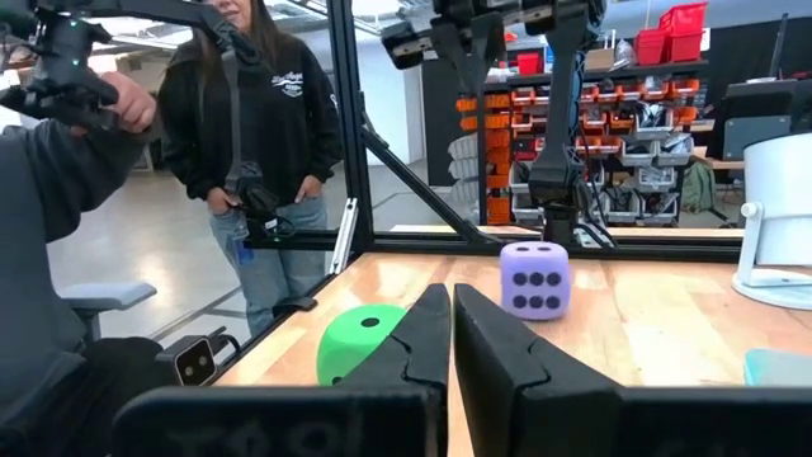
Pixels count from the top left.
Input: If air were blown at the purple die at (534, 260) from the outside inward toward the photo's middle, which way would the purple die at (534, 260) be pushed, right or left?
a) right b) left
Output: b)
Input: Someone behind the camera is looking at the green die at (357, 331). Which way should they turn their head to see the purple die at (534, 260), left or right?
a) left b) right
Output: b)
